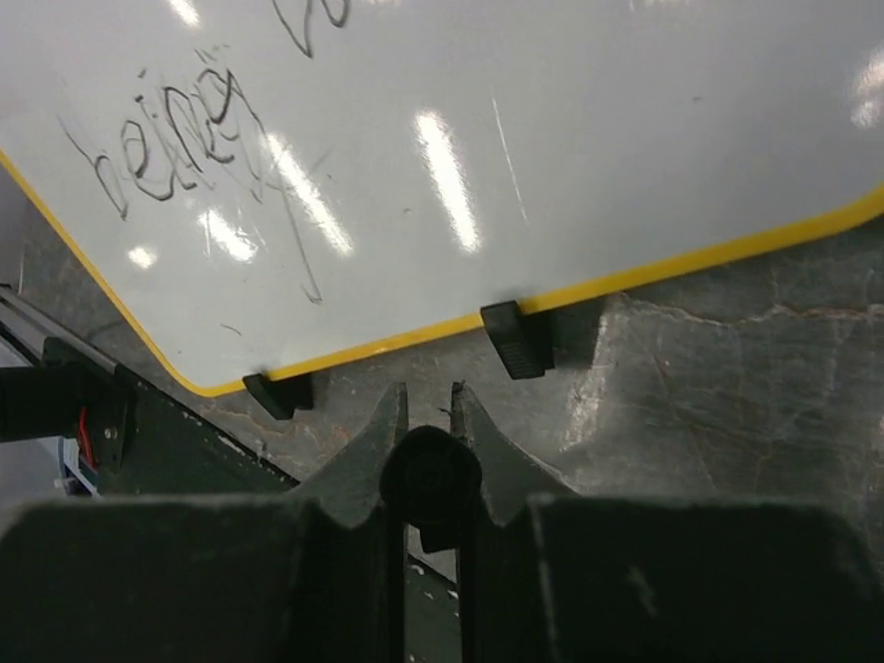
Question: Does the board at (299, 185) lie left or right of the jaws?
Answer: left

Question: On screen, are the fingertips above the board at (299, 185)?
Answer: no

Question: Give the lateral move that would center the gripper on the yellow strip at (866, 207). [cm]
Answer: 11.1 right

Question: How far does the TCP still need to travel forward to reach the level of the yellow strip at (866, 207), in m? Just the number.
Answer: 0.028

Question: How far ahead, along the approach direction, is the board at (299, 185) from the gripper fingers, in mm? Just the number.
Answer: 90

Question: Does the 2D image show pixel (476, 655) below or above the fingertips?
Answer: below

